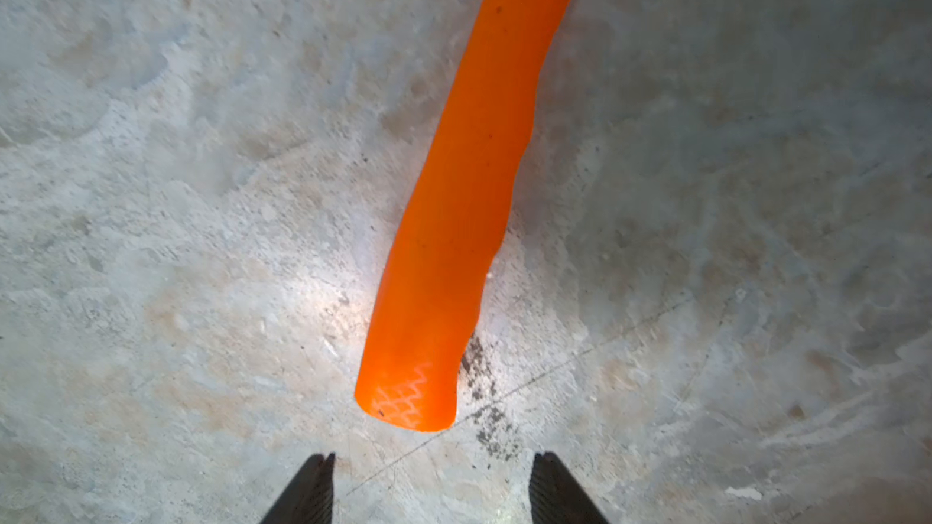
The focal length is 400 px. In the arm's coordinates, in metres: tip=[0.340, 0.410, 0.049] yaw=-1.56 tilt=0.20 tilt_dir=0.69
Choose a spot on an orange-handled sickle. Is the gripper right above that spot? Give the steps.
Orange-handled sickle: at (451, 231)
Spot straight below the gripper: (435, 415)
Error right in the image ≈ 0.004 m
Error up in the image ≈ 0.050 m
Image right, in the arm's axes = (cos(yaw), sin(yaw)) = (cos(-1.56), sin(-1.56)) = (0.011, -1.000)
Image up, in the arm's axes = (-sin(yaw), cos(yaw)) = (1.000, 0.011)
Move = error right * image right + error up * image up = 0.004 * (0.011, -1.000) + 0.050 * (1.000, 0.011) = (0.050, -0.003) m
New position = tip + move = (0.340, 0.410) + (0.050, -0.003) = (0.390, 0.407) m
Distance to move = sqrt(0.050^2 + (-0.003)^2) = 0.050 m
Lined up (within 0.02 m)? 0.050 >= 0.02, so no
